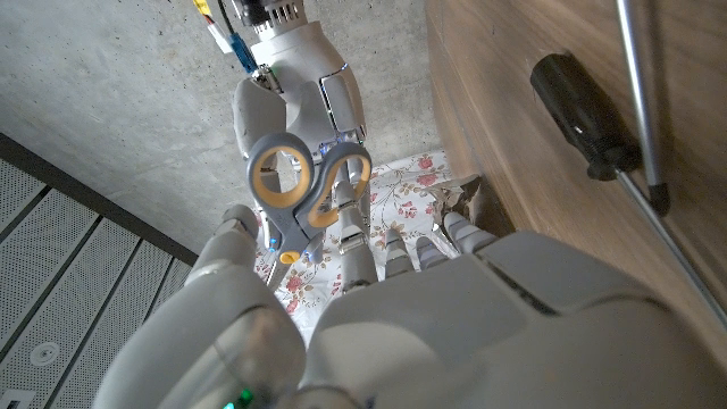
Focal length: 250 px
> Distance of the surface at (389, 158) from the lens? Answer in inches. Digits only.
41.8
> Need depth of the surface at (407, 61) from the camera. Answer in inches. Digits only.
30.8
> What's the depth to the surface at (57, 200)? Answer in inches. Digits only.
41.6
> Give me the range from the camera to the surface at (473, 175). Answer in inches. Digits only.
17.7
